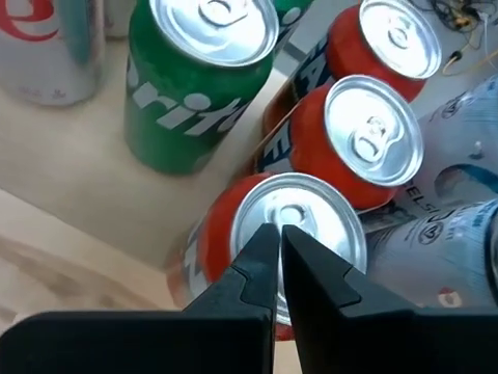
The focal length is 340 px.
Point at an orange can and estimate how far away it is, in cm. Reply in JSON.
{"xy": [347, 139], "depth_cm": 14.4}
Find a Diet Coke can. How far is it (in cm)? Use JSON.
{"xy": [38, 35], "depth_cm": 15.5}
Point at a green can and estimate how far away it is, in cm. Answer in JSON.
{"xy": [201, 41], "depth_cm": 13.0}
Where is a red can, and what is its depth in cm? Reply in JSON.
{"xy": [379, 45], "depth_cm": 17.2}
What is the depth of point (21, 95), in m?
0.20
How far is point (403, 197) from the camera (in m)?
0.18
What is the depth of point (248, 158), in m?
0.26
